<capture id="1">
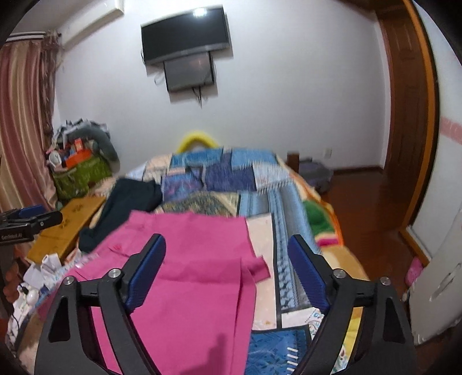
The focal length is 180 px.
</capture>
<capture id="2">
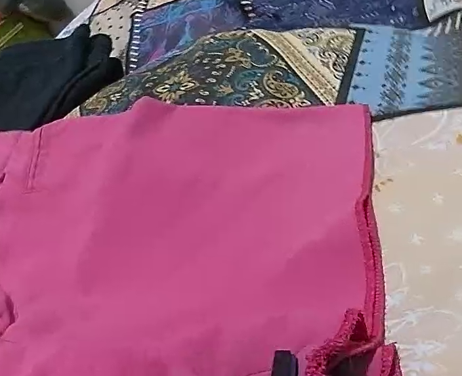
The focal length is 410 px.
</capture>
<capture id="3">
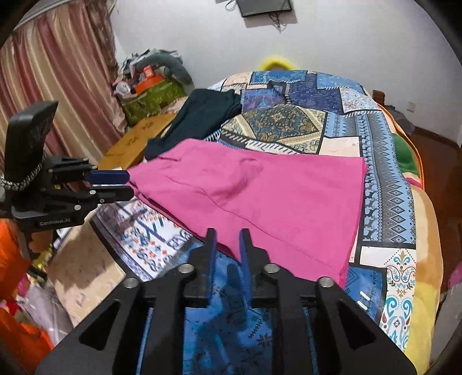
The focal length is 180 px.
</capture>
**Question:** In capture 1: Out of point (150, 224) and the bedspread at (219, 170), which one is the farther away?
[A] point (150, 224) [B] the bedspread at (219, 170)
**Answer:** B

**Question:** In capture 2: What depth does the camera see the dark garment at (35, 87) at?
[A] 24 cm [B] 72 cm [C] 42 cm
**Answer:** C

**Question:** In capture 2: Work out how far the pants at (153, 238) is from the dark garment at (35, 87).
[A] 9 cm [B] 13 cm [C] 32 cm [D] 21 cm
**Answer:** C

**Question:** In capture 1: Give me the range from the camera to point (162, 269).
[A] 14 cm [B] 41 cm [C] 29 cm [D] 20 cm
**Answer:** C

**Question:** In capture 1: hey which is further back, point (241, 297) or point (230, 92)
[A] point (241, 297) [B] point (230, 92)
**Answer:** B

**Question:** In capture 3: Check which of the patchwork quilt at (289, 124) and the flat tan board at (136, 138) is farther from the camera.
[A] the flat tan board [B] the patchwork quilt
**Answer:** A

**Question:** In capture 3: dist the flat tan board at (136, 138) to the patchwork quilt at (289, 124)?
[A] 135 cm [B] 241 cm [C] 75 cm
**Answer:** C

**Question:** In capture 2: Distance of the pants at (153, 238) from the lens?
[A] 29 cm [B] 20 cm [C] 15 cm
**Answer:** B

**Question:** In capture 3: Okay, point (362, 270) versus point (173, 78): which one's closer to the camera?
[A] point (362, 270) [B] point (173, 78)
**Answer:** A

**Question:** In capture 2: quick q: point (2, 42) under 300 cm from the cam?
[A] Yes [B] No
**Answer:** A

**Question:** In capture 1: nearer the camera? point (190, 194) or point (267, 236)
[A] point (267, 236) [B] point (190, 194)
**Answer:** A

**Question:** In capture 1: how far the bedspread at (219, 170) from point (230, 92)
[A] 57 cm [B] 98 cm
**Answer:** B

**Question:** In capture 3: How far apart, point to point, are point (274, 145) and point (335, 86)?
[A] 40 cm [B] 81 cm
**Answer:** A

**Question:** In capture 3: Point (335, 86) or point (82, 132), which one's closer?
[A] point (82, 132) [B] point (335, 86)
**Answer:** B

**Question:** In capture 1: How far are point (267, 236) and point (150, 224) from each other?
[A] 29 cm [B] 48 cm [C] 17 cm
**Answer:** A

